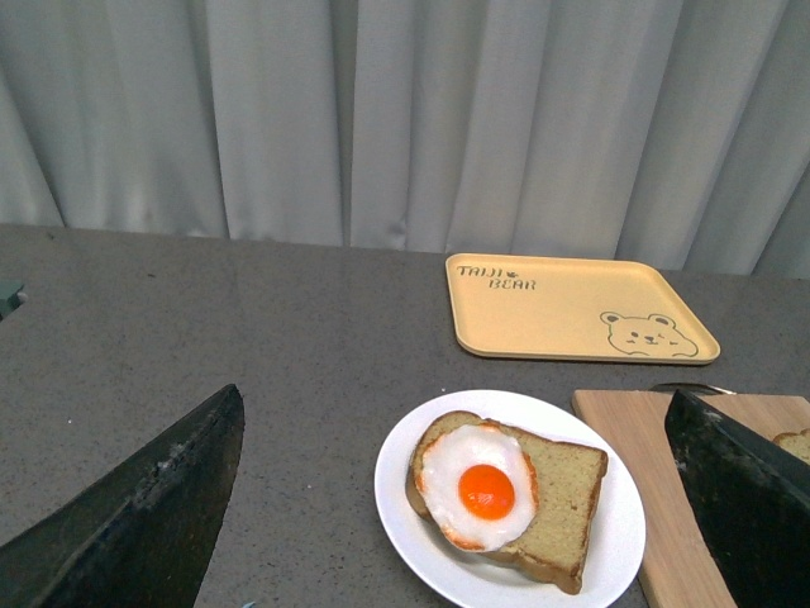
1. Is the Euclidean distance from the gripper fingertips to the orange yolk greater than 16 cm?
Yes
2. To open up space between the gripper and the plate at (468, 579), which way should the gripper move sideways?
Left
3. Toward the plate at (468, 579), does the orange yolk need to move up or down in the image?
Down
